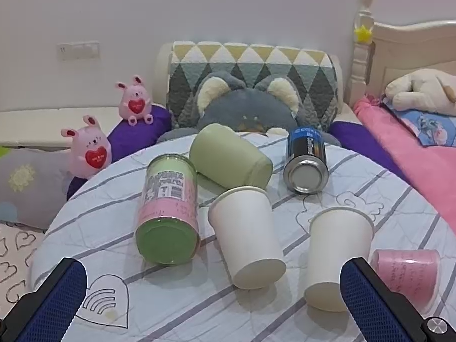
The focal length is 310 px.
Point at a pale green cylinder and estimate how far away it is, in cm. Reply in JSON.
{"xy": [222, 155], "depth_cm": 41.6}
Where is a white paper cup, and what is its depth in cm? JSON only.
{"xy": [241, 213], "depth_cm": 30.1}
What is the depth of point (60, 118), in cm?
133.1
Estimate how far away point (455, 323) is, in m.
0.215
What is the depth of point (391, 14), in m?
1.063
